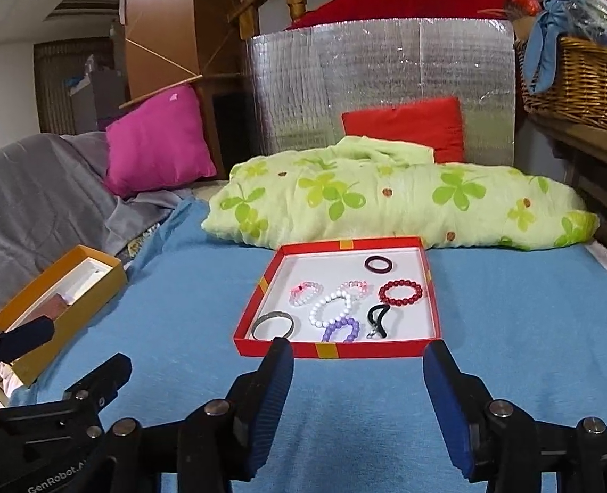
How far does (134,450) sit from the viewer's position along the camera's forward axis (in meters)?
0.064

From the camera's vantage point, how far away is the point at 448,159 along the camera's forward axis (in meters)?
0.936

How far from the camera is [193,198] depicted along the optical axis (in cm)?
91.8

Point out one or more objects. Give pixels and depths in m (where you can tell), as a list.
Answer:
- black clip (378, 319): 0.407 m
- dark ring (379, 264)
- red tray (334, 351): 0.380 m
- grey bangle (273, 325)
- orange box (57, 297)
- wicker basket (590, 84): 0.458 m

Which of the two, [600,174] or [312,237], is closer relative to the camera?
[312,237]

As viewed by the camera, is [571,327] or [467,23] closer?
[571,327]

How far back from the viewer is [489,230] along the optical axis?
522 mm

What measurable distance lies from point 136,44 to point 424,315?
4.540 feet

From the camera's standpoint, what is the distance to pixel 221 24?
1.068m

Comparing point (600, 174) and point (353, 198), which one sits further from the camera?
point (600, 174)

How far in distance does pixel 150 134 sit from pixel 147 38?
468 millimetres

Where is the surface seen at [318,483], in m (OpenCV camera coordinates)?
(0.005, 0.223, 0.251)

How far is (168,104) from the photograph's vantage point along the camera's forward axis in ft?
3.163

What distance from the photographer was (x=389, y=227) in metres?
0.592

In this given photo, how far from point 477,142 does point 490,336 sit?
0.861 meters

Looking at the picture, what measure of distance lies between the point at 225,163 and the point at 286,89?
0.362m

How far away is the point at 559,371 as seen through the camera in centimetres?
27.8

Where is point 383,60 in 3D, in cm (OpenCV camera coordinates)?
(25.1, -64.9, 98.2)
